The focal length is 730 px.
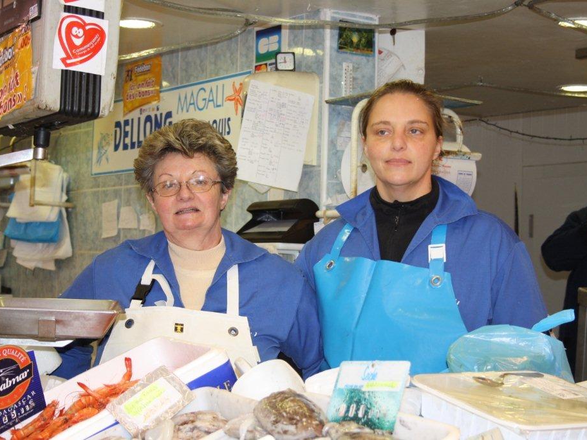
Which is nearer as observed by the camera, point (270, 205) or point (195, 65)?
point (270, 205)

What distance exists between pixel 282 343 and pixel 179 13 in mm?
2594

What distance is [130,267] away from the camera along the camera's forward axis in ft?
7.70

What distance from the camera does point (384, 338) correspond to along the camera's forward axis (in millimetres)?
2236

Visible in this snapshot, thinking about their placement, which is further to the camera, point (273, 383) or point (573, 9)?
point (573, 9)

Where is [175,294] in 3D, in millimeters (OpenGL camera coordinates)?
(-373, -237, -2293)

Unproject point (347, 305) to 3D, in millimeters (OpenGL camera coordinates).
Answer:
(172, -270, -2305)

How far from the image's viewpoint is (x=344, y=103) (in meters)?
4.08

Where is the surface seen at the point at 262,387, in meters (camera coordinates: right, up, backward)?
(-0.07, -0.35, -1.52)

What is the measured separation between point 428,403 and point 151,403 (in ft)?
1.81

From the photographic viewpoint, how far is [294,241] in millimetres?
3783

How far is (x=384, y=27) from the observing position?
13.3 feet

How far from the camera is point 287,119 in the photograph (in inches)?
162

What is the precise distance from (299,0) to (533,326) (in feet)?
8.01

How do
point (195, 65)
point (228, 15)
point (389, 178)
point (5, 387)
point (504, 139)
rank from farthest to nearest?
1. point (504, 139)
2. point (195, 65)
3. point (228, 15)
4. point (389, 178)
5. point (5, 387)

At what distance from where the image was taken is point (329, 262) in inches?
94.4

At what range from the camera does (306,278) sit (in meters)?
2.48

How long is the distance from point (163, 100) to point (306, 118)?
1.58 metres

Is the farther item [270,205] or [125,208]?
[125,208]

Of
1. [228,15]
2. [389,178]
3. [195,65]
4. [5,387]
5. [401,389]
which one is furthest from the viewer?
[195,65]

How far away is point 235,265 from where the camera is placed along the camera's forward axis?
2324 mm

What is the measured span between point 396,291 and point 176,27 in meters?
3.02

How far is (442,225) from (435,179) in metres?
0.25
